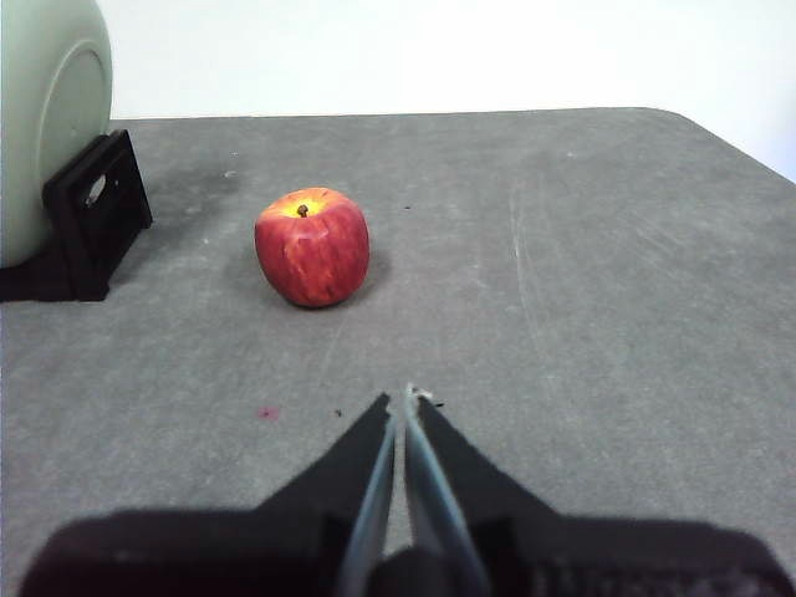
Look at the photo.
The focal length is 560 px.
Q: Report the distance the green plate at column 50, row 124 lies ahead of the fingertips along the gripper's heading.
A: Around 22.5 centimeters
Q: how far to strafe and how far to raise or lower to aim at the green plate
A: 20.7 centimeters left, then 4.7 centimeters up
Q: What lateral correction lines the TCP up with the apple?
A: 5.6 centimeters left
Q: Depth reading at the apple?
A: Around 33.4 centimeters
